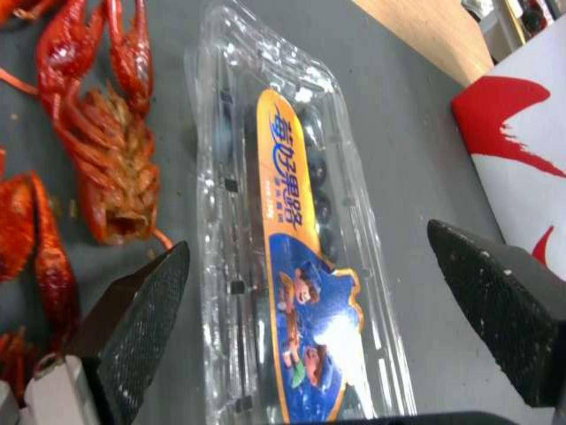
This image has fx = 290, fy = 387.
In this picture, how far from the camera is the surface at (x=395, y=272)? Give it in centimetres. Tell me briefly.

Roughly 23.6 centimetres.

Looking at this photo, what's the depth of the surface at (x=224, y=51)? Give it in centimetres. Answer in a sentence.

The camera is 18.3 centimetres from the surface at (x=224, y=51).

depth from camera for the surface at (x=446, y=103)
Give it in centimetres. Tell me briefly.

About 41.3 centimetres from the camera.

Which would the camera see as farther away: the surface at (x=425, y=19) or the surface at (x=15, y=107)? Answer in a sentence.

I think the surface at (x=425, y=19).

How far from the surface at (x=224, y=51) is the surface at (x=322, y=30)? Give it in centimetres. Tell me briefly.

~13.4 centimetres

